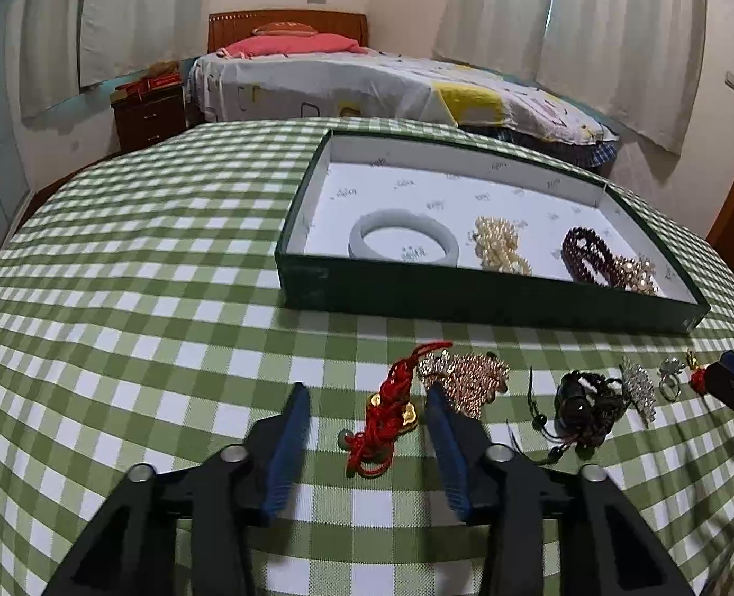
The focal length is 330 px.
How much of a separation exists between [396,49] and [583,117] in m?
1.714

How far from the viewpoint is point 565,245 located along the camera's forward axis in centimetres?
22.2

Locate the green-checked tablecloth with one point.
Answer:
(129, 313)

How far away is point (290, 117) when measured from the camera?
863 millimetres

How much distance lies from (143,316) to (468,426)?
168 mm

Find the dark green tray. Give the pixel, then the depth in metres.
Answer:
(474,300), 0.154 metres

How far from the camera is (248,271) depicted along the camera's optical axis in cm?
18.2

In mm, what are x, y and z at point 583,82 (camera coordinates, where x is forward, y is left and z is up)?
(1129, -1122, 1143)

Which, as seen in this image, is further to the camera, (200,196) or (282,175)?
(282,175)

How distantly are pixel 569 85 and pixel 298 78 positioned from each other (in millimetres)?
1445

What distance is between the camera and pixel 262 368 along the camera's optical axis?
137mm

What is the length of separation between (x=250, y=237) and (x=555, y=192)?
1.058 ft

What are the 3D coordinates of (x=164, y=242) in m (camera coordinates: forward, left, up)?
(0.198, 0.143, 0.041)

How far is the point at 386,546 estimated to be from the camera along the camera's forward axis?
0.088 m

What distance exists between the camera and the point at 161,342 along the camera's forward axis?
0.140m

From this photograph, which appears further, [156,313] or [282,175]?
[282,175]

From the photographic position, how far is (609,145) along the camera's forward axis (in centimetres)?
110.7

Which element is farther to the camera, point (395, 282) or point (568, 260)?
point (568, 260)

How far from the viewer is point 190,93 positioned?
1.650 meters
